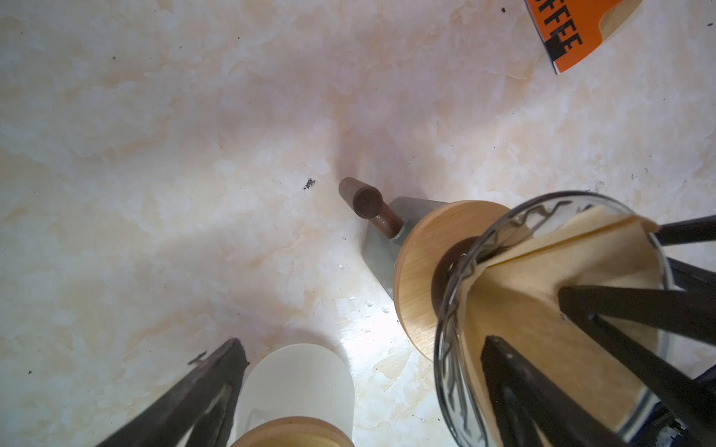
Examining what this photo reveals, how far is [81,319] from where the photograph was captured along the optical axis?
210 mm

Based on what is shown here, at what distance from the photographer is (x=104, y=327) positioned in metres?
0.213

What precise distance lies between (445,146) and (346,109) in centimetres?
10.6

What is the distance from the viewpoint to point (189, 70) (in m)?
0.213

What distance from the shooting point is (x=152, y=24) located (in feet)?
0.674

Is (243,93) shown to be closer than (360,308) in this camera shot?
Yes

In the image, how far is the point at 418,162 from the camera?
25.4 centimetres

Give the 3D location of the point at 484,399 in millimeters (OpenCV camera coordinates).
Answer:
(47, 67, 96)

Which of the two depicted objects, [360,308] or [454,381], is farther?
[360,308]

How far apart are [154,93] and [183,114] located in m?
0.026

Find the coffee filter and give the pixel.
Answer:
[523,317]

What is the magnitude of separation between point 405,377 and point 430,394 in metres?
0.036

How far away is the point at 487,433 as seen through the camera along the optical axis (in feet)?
0.305

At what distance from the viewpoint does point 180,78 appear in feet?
0.695

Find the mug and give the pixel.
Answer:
(377,248)

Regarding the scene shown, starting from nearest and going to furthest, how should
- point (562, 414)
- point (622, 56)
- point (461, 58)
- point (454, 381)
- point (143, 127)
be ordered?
point (562, 414) → point (454, 381) → point (143, 127) → point (461, 58) → point (622, 56)

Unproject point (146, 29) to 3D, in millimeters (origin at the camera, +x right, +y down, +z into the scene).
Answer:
(-177, -141, 205)

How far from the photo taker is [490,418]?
3.70 inches

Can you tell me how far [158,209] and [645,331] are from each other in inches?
12.55

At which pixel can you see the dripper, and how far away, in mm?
[414, 270], 146 mm
